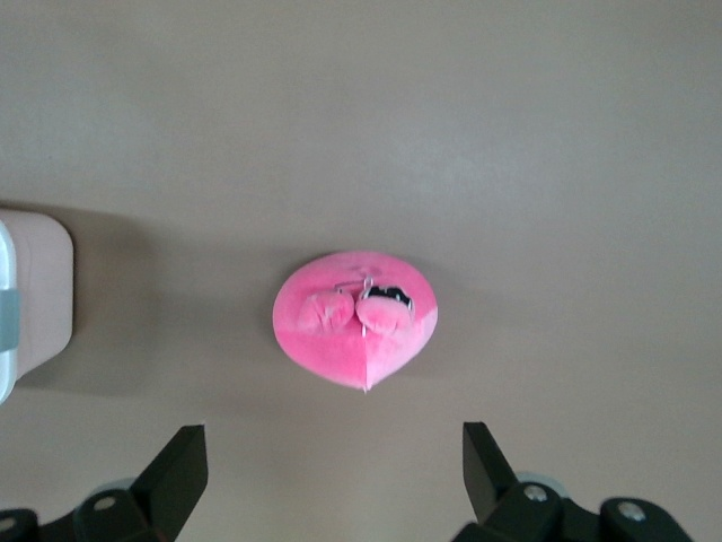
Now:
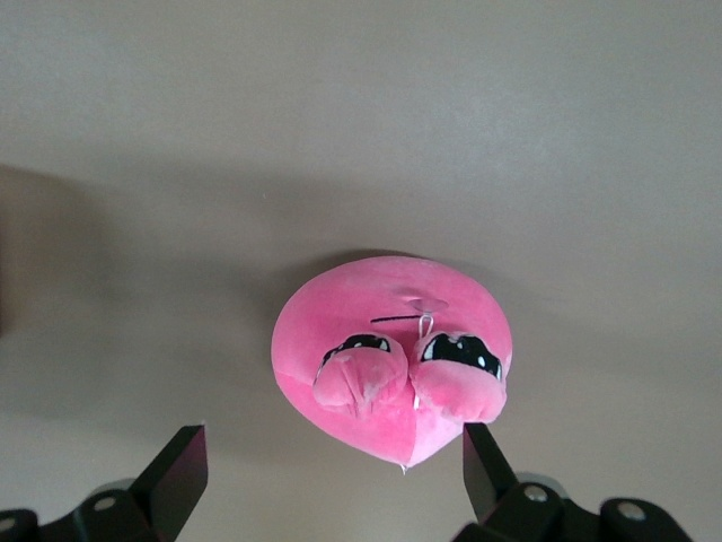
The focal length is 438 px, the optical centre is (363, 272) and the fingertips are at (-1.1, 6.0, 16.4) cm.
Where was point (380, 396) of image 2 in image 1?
[335, 316]
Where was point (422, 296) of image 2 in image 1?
[367, 268]
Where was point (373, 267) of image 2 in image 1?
[337, 256]
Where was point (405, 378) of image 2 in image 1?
[352, 310]
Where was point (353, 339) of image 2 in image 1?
[321, 291]
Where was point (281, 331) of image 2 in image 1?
[278, 302]
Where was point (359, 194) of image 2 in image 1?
[328, 213]
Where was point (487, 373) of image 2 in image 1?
[401, 303]
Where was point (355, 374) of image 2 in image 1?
[320, 303]
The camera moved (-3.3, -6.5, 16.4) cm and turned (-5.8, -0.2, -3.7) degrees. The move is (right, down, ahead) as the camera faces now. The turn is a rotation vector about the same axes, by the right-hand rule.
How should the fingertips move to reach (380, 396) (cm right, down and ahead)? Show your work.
In image 1: (335, 316)
Lens distortion: small
Corrected for the turn = (335, 316) rotated by (5.8, 0.2, 3.7) degrees = (335, 270)
Parallax in y = 270 − 396 = -126 px
Pixels from centre = 270 − 272 = -2 px
Depth = (focal length × move down − pixels from centre × move ahead) ÷ parallax = (438 × (-6.5) − (-2) × 16.4) ÷ (-126) = (-2847 − (-32.8)) ÷ (-126) = -2814.2 ÷ (-126) = 22.3 cm
Right of the camera = (x − centre x) × depth ÷ focal length = (380 − 363) × 22.3 ÷ 438 = 0.9 cm
Down from the camera = (y − centre y) × depth ÷ focal length = (396 − 272) × 22.3 ÷ 438 = 6.3 cm
Offset = (right, down, depth) − fingertips = (0.9, 6.3, 22.3) − (-1.1, 6.0, 16.4) = (2.0, 0.3, 5.9) cm
Between the fingers? no
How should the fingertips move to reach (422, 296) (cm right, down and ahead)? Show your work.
In image 1: (367, 268)
Lens distortion: small
Corrected for the turn = (367, 268) rotated by (5.8, 0.2, 3.7) degrees = (370, 224)
Parallax in y = 224 − 296 = -72 px
Pixels from centre = 224 − 272 = -48 px
Depth = (focal length × move down − pixels from centre × move ahead) ÷ parallax = (438 × (-6.5) − (-48) × 16.4) ÷ (-72) = (-2847 − (-787.2)) ÷ (-72) = -2059.8 ÷ (-72) = 28.6 cm
Right of the camera = (x − centre x) × depth ÷ focal length = (422 − 363) × 28.6 ÷ 438 = 3.9 cm
Down from the camera = (y − centre y) × depth ÷ focal length = (296 − 272) × 28.6 ÷ 438 = 1.6 cm
Offset = (right, down, depth) − fingertips = (3.9, 1.6, 28.6) − (-1.1, 6.0, 16.4) = (5.0, -4.4, 12.2) cm
Between the fingers? no
